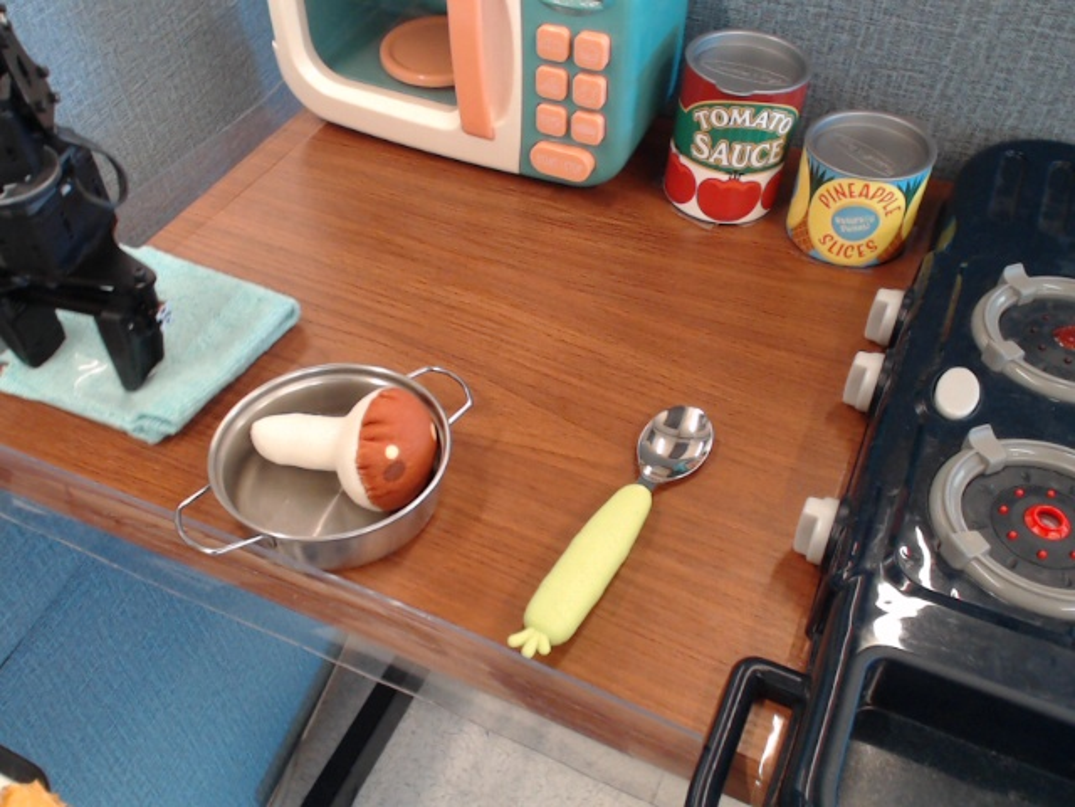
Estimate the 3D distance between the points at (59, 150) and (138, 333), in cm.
8.5
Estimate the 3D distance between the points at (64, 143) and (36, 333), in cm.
10.4
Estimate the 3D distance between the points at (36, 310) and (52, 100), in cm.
11.2
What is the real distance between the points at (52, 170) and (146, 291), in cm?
6.1
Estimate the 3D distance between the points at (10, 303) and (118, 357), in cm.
5.6
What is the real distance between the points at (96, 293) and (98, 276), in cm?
2.2
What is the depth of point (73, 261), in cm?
44.9
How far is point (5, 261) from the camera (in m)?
0.446
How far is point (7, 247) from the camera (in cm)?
43.8
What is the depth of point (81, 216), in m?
0.448
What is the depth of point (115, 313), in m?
0.453
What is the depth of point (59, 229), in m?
0.437
